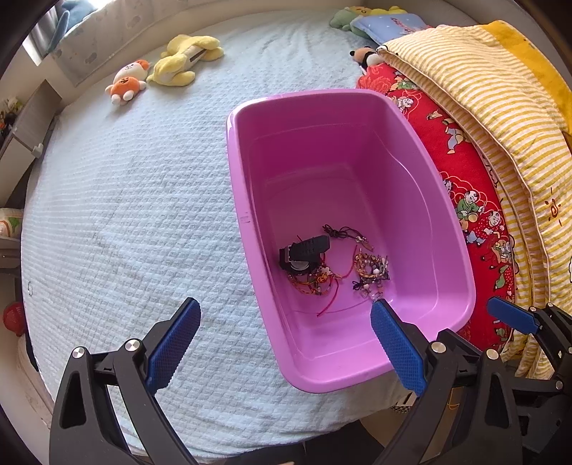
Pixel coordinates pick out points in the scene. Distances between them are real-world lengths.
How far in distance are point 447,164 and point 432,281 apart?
0.18 meters

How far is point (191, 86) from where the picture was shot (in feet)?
1.63

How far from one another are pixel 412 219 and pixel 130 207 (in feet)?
1.86

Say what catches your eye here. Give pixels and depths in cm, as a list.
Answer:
- matt quilted cloth bedcover (125, 200): 41.3 cm

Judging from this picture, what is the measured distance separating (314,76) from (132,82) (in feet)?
1.95

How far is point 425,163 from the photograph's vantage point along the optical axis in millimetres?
240

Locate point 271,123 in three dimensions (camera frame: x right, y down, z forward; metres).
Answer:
(-0.023, -0.169, 0.290)

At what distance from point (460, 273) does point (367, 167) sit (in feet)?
0.85

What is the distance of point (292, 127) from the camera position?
0.31 m

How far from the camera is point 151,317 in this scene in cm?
35.6

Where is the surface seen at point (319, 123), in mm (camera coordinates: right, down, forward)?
(52, -184, 311)

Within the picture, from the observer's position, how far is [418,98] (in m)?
0.27

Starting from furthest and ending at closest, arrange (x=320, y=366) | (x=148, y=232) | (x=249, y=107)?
(x=148, y=232) → (x=249, y=107) → (x=320, y=366)

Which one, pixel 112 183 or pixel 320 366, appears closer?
pixel 320 366

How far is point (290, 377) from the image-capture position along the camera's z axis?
6.93 inches

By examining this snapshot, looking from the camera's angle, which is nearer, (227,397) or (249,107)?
(249,107)

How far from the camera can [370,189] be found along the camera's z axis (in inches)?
15.73

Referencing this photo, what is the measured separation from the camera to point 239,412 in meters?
0.32
